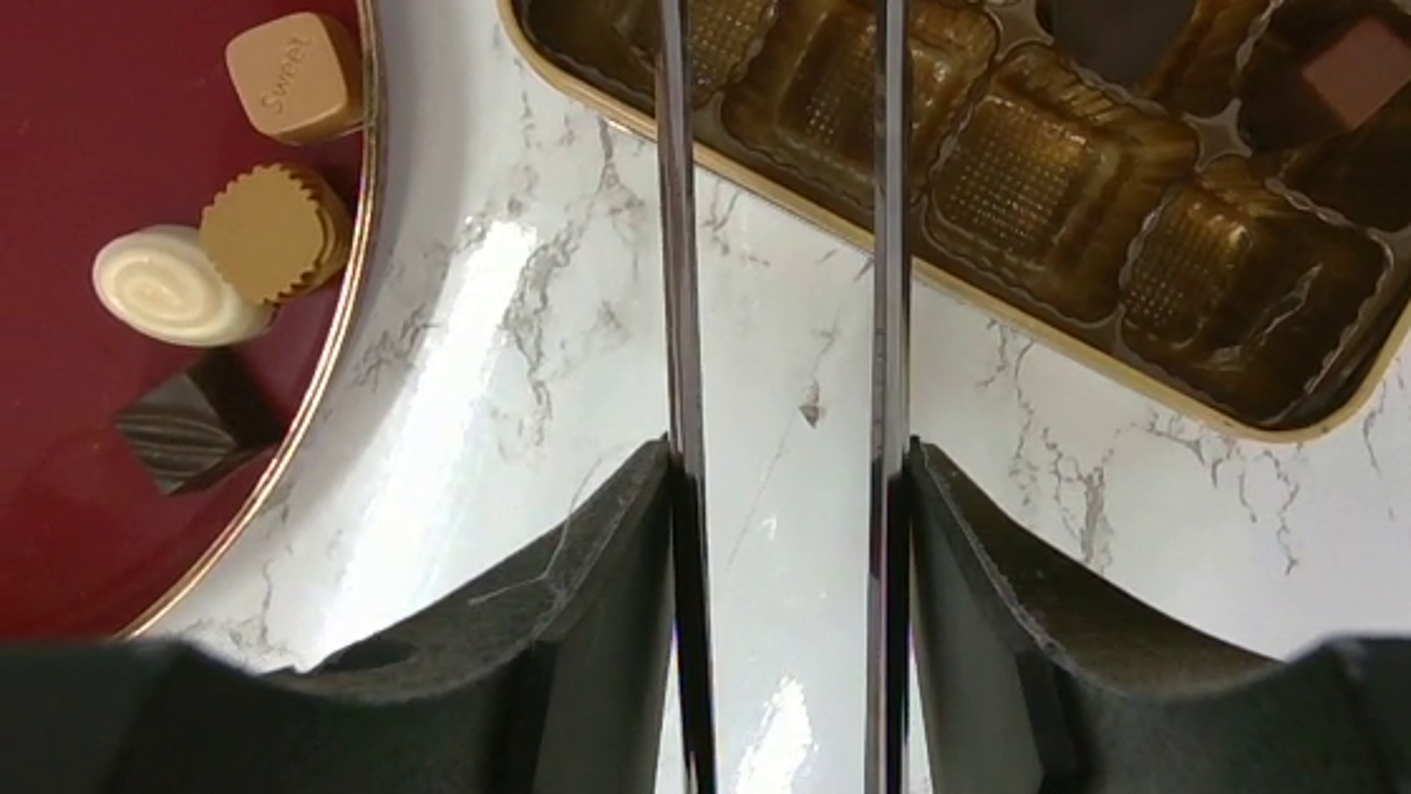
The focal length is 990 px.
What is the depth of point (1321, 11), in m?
0.193
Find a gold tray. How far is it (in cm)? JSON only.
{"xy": [1235, 278], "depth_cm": 23.0}
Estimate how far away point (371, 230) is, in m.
0.214
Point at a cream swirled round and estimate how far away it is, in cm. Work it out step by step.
Pixel: (159, 283)
Opposite edges: (119, 237), (222, 343)
Size in the image = sqrt((222 - 119)^2 + (343 - 237)^2) = 148 px
True size ≈ 3.3 cm
Distance = focal length * true size / size in the image = 990 * 3.3 / 148 = 22.1 cm
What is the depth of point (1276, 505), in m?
0.244
